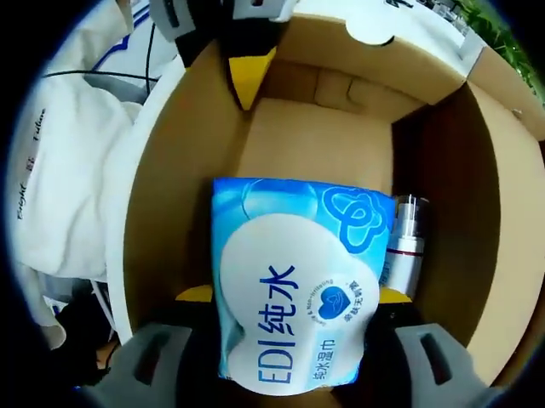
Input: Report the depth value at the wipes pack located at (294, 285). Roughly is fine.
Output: About 7 centimetres
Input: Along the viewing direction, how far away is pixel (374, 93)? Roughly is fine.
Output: About 10 centimetres
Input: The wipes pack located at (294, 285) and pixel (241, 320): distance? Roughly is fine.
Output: About 3 centimetres
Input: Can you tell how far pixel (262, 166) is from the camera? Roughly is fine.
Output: About 13 centimetres
